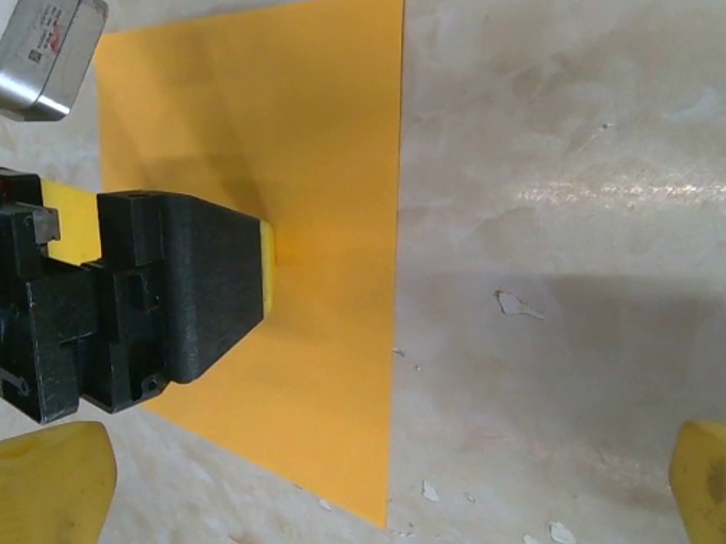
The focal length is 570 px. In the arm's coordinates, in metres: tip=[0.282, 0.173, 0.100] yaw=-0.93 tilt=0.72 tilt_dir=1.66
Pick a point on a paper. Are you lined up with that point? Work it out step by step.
Paper: pixel (260, 113)
Spot straight below the gripper: (576, 332)
Error right in the image ≈ -0.129 m
Error up in the image ≈ 0.073 m
Image right, in the arm's axes = (cos(yaw), sin(yaw)) = (cos(-0.93), sin(-0.93)) = (0.598, -0.802)
Image up, in the arm's axes = (-sin(yaw), cos(yaw)) = (0.802, 0.598)
Move = error right · image right + error up · image up = -0.129 · (0.598, -0.802) + 0.073 · (0.802, 0.598) = (-0.019, 0.147) m
Goal = tip + move = (0.282, 0.173) + (-0.019, 0.147) = (0.263, 0.320) m
Distance to move = √((-0.019)² + 0.147²) = 0.148 m
Lined up (within 0.02 m)? 0.148 ≥ 0.02, so no
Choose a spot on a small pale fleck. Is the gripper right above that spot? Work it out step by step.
Small pale fleck: pixel (531, 543)
Spot straight below the gripper: (576, 332)
Error right in the image ≈ -0.012 m
Error up in the image ≈ -0.071 m
Image right, in the arm's axes = (cos(yaw), sin(yaw)) = (cos(-0.93), sin(-0.93)) = (0.598, -0.802)
Image up, in the arm's axes = (-sin(yaw), cos(yaw)) = (0.802, 0.598)
Move = error right · image right + error up · image up = -0.012 · (0.598, -0.802) + (-0.071) · (0.802, 0.598) = (-0.064, -0.033) m
Goal = tip + move = (0.282, 0.173) + (-0.064, -0.033) = (0.218, 0.140) m
Distance to move = √((-0.064)² + (-0.033)²) = 0.072 m
Lined up (within 0.02 m)? 0.072 ≥ 0.02, so no
